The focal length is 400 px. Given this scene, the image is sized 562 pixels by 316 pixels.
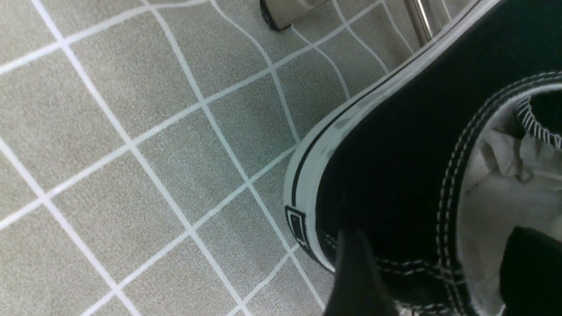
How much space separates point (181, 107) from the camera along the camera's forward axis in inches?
7.64

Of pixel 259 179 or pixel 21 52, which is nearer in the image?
pixel 21 52

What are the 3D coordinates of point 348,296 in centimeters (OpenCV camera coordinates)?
(1.4, 2.8, 8.3)

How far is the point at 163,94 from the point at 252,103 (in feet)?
0.16

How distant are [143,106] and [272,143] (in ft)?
0.24

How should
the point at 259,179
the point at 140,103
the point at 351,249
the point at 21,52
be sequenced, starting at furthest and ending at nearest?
the point at 259,179
the point at 140,103
the point at 21,52
the point at 351,249

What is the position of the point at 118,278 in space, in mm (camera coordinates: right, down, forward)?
(-72, 51, 175)

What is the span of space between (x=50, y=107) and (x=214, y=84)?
75mm

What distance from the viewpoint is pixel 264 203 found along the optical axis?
8.68 inches

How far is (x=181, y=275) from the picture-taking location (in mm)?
191

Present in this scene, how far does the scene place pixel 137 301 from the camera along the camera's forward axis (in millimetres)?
179

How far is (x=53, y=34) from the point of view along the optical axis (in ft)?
0.54

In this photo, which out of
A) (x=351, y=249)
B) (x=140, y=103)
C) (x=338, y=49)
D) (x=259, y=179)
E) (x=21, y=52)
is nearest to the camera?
(x=351, y=249)

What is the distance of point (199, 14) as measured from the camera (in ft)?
0.66

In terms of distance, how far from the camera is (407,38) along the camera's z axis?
0.30 meters

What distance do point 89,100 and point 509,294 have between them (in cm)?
17.1

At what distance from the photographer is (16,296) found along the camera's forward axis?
6.02 inches

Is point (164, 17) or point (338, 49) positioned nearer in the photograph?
point (164, 17)

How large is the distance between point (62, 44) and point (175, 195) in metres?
0.08

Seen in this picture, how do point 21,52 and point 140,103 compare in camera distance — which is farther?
point 140,103

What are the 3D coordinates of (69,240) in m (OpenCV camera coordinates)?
(-0.088, 0.032, 0.164)

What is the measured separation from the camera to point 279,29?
22.8 centimetres

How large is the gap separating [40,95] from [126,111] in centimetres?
3.3
